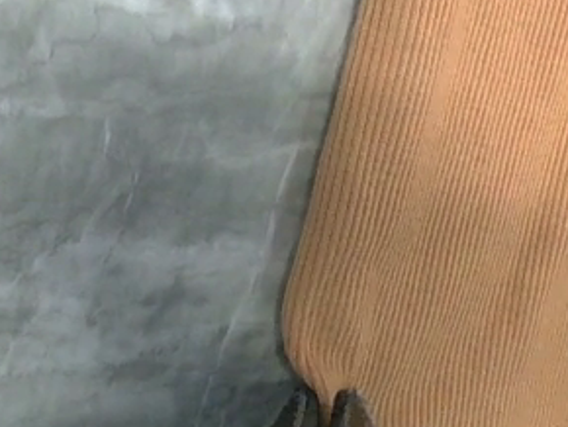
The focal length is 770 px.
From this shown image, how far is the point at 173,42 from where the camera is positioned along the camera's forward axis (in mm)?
126

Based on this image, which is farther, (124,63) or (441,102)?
(441,102)

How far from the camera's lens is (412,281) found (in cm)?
15.1

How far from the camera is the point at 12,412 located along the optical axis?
126 mm

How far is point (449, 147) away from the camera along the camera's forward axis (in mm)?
149

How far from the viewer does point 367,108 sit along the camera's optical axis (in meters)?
0.140

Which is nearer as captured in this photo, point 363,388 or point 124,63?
point 124,63

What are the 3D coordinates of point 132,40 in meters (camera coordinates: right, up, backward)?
(-0.023, 0.026, -0.123)

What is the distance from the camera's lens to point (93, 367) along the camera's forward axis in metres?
0.130

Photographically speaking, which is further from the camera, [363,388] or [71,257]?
[363,388]

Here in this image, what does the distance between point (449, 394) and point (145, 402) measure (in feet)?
0.211

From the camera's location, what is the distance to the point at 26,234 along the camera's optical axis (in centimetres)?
12.2

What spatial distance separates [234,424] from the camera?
0.144m

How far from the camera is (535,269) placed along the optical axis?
0.164 meters

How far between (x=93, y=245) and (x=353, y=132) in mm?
49

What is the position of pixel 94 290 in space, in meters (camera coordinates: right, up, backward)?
(-0.031, -0.013, -0.128)

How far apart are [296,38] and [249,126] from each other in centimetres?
1.7

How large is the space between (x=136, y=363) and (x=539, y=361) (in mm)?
91

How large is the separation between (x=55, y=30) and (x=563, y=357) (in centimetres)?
12.6

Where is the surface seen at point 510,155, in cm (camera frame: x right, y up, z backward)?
(4.6, 1.2, -15.6)

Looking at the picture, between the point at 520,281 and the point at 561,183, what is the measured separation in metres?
0.023
